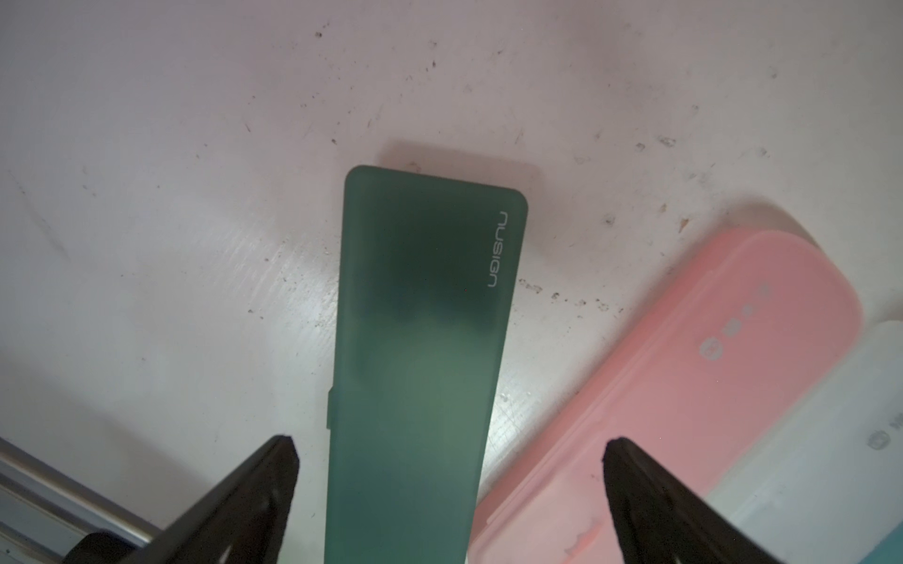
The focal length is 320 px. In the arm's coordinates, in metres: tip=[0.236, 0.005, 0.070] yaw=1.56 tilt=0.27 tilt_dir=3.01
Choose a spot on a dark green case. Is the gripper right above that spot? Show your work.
Dark green case: at (431, 233)
Going straight down, the gripper lands at: (450, 385)
Offset right in the image ≈ -0.008 m
Offset up in the image ≈ 0.060 m
Image right, in the arm's axes = (cos(yaw), sin(yaw)) = (cos(1.56), sin(1.56)) = (0.011, 1.000)
Image up, in the arm's axes = (-sin(yaw), cos(yaw)) = (-1.000, 0.011)
Move = offset right × image right + offset up × image up = -0.008 × (0.011, 1.000) + 0.060 × (-1.000, 0.011) = (-0.060, -0.007) m
New position = tip + move = (0.236, 0.005) + (-0.060, -0.007) = (0.176, -0.002) m
Distance to move = √((-0.060)² + (-0.007)²) = 0.060 m
Lined up (within 0.02 m)? 0.060 ≥ 0.02, so no
